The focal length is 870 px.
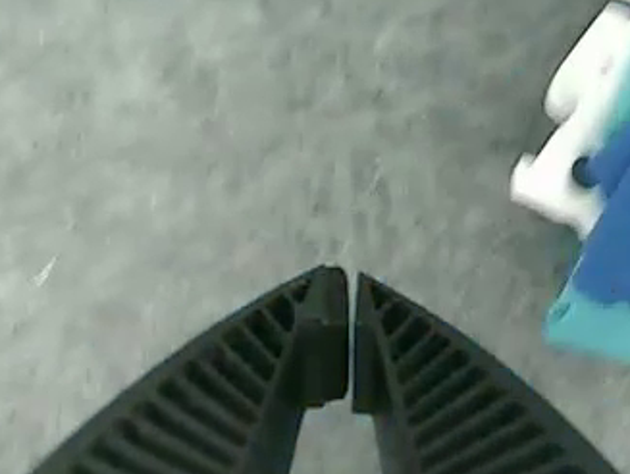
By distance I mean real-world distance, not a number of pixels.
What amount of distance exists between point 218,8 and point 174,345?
0.102 m

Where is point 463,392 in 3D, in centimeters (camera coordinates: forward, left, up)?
(10.8, -1.8, -1.9)

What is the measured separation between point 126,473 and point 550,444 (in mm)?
45

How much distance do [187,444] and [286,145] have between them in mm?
164

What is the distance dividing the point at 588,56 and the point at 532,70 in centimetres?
2.3

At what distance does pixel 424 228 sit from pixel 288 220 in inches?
1.62

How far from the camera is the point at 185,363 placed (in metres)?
0.111

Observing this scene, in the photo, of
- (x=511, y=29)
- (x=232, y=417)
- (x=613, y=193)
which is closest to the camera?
(x=232, y=417)

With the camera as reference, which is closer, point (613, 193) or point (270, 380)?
point (270, 380)

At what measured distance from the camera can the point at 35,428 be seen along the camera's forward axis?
28.3 centimetres

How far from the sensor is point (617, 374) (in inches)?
10.75

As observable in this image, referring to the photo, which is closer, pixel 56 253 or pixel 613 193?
pixel 613 193

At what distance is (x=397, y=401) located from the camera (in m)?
0.105

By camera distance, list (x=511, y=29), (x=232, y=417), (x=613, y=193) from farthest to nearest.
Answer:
(x=511, y=29) → (x=613, y=193) → (x=232, y=417)

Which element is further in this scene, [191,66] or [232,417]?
[191,66]

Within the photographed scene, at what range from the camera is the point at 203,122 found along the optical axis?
10.00 inches

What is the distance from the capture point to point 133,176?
25.9 cm

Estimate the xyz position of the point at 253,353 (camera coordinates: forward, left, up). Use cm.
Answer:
(11.7, 0.8, -1.5)

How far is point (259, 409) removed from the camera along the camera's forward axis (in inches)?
4.12

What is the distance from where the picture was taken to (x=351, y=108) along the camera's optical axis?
25.1 centimetres

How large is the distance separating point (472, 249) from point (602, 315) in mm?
49

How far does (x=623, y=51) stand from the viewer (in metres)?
0.217

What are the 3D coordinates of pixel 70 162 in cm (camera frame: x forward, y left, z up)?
(25.9, 7.0, 2.2)
